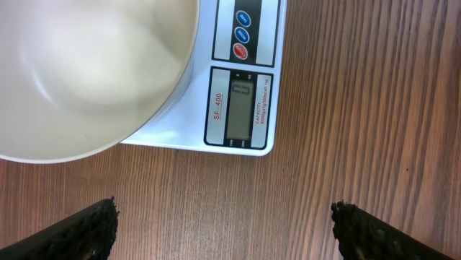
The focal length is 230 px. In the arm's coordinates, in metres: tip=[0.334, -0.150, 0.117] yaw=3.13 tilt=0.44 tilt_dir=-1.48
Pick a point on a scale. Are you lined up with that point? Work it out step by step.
Scale: pixel (221, 118)
Spot straight below the gripper: (237, 164)
Gap right in the picture ≈ -0.013 m
Gap up in the picture ≈ 0.043 m
Picture right, in the arm's axes = (cos(yaw), sin(yaw)) = (cos(3.13), sin(3.13)) = (-1.000, 0.012)
Picture up, in the arm's axes = (-sin(yaw), cos(yaw)) = (-0.012, -1.000)
Move = gap right × picture right + gap up × picture up = -0.013 × (-1.000, 0.012) + 0.043 × (-0.012, -1.000) = (0.012, -0.043) m
Goal = tip + move = (0.334, -0.150) + (0.012, -0.043) = (0.346, -0.193) m
Distance to move = √(0.012² + (-0.043)²) = 0.045 m
Lined up (within 0.02 m)? 0.045 ≥ 0.02, so no
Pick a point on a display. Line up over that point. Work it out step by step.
Display: pixel (239, 118)
Spot straight below the gripper: (237, 164)
Gap right in the picture ≈ 0.003 m
Gap up in the picture ≈ 0.043 m
Picture right, in the arm's axes = (cos(yaw), sin(yaw)) = (cos(3.13), sin(3.13)) = (-1.000, 0.012)
Picture up, in the arm's axes = (-sin(yaw), cos(yaw)) = (-0.012, -1.000)
Move = gap right × picture right + gap up × picture up = 0.003 × (-1.000, 0.012) + 0.043 × (-0.012, -1.000) = (-0.004, -0.043) m
Goal = tip + move = (0.334, -0.150) + (-0.004, -0.043) = (0.330, -0.193) m
Distance to move = √((-0.004)² + (-0.043)²) = 0.043 m
Lined up before the move (within 0.02 m)? 0.043 ≥ 0.02, so no
